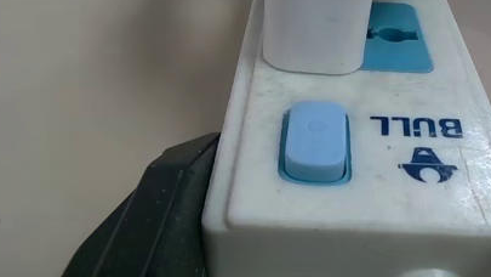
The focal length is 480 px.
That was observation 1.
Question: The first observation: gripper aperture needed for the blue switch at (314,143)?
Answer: approx. 13 mm

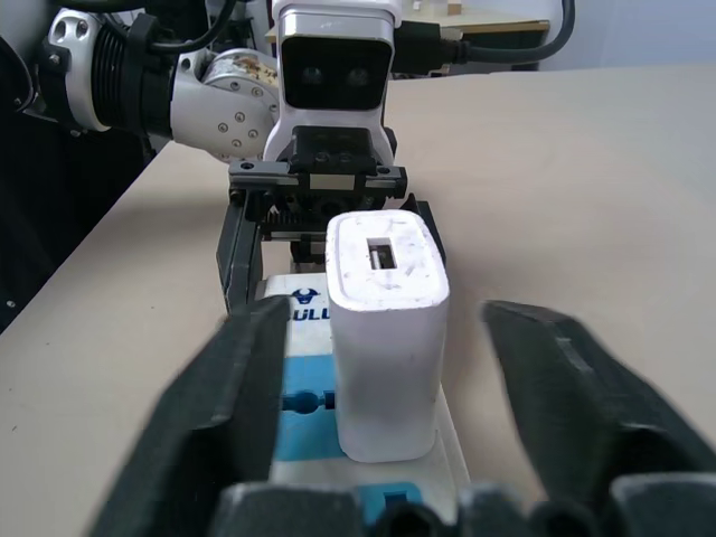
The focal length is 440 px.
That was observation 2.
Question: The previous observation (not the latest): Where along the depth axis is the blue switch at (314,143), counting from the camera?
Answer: approx. 89 mm

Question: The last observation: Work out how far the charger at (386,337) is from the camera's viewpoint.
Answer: approx. 88 mm

